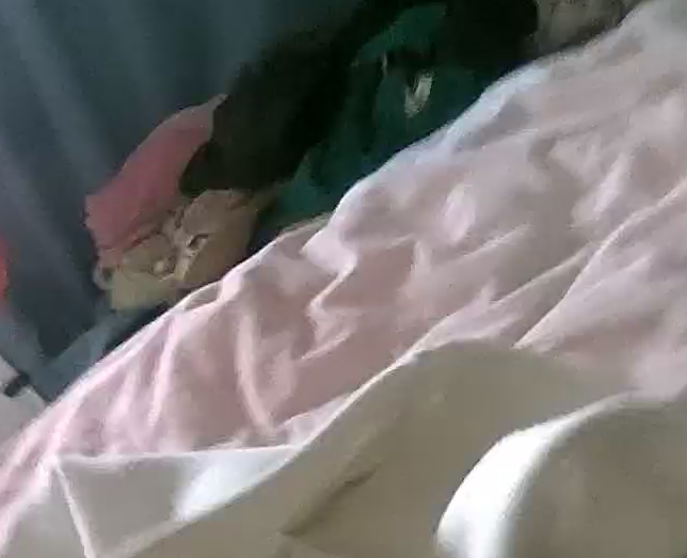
Prompt: At what distance from the camera does the point at [581, 276] appear? Measure in millimetres.
Response: around 302 millimetres

Prompt: Relative to the camera, is the point at [104, 435] nearer than the point at [38, 14]? (Y/N)
Response: Y

Prompt: Need depth of the point at [290, 148] from the camera. Measure in millimetres.
Response: around 1133 millimetres

Prompt: I'm checking: the point at [122, 217] further than 2000 millimetres from the camera? (Y/N)
Response: N

Prompt: Which of the two, the point at [312, 207] or the point at [30, 330], is further from the camera?
Response: the point at [30, 330]

Prompt: If I drew a straight line from the point at [38, 14] to the point at [290, 148], how long would it be? Measure in millimetres.
Response: around 574 millimetres

